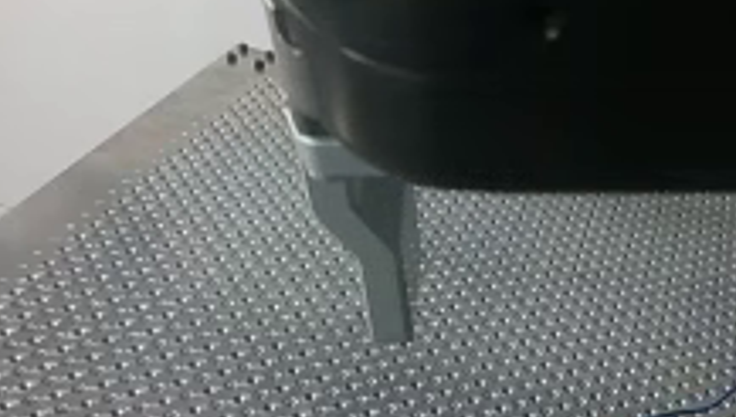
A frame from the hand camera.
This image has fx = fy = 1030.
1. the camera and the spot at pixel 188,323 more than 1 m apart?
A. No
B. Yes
A
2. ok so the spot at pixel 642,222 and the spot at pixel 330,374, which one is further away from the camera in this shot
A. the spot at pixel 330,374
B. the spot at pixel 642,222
B
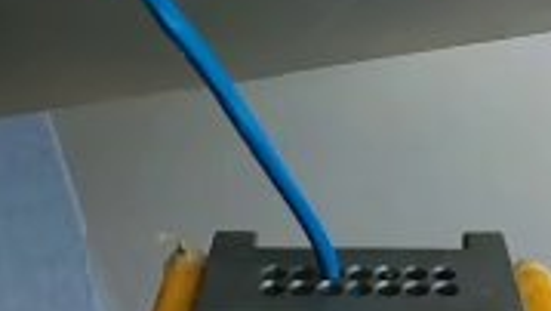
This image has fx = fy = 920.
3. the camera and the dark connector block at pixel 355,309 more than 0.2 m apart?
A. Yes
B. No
B
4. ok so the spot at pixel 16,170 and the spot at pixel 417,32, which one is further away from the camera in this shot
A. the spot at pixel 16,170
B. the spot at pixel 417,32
A
